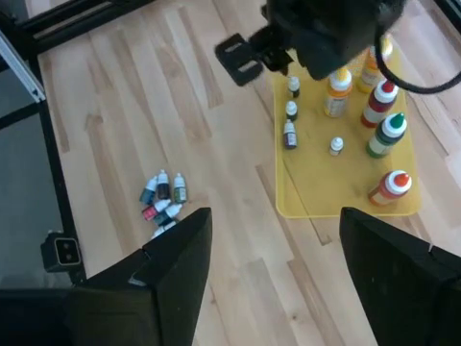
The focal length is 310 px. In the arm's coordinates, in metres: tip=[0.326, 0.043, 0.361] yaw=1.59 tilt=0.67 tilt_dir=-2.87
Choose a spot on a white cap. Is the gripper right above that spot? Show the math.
White cap: pixel (291, 106)
Going straight down, the gripper lands at: (310, 254)
Error right in the image: about -0.016 m
Error up in the image: about 0.218 m
Image right, in the arm's axes = (cos(yaw), sin(yaw)) = (cos(1.59), sin(1.59)) = (-0.019, 1.000)
Image up, in the arm's axes = (-sin(yaw), cos(yaw)) = (-1.000, -0.019)
Move = error right * image right + error up * image up = -0.016 * (-0.019, 1.000) + 0.218 * (-1.000, -0.019) = (-0.218, -0.020) m
Goal = tip + move = (0.326, 0.043) + (-0.218, -0.020) = (0.108, 0.023) m
Length of the move = sqrt((-0.218)^2 + (-0.020)^2) = 0.219 m
Lined up (within 0.02 m)? 0.219 >= 0.02, so no
